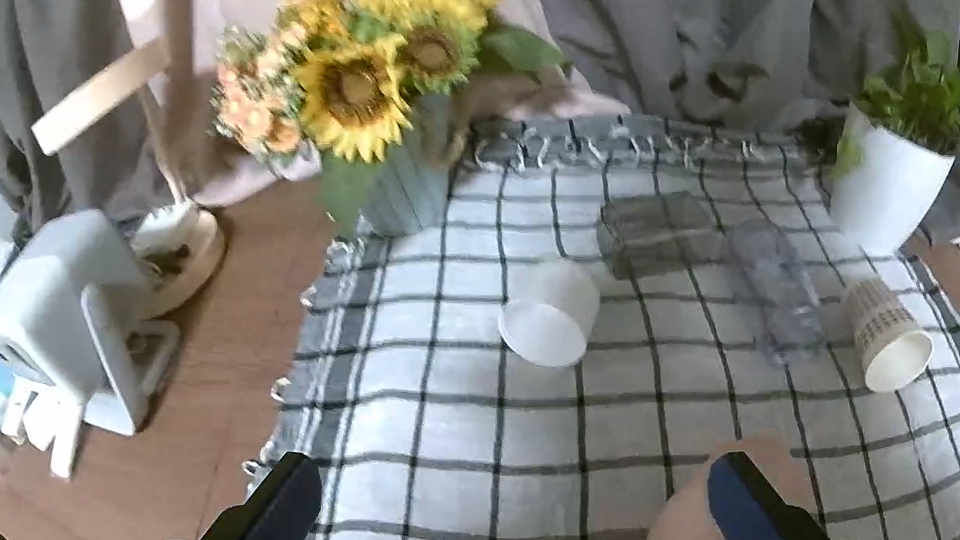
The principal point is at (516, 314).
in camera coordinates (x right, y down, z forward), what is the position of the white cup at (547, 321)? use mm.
[24, 0, 342]
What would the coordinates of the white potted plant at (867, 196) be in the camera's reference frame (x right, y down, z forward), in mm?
[388, -137, 400]
